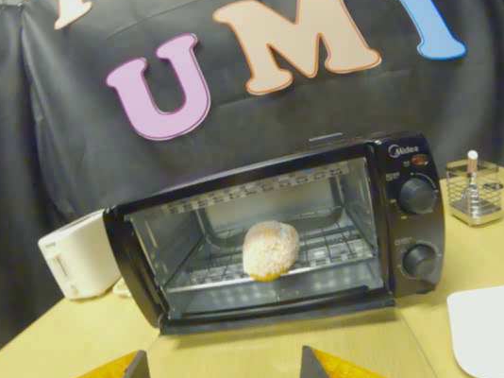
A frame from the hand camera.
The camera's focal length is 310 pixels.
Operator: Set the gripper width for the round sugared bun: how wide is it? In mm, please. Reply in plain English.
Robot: My estimate is 55 millimeters.
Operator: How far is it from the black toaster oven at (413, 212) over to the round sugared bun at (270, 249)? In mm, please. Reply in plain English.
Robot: My estimate is 142 millimeters.
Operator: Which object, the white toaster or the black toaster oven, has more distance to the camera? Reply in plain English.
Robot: The white toaster is deeper.
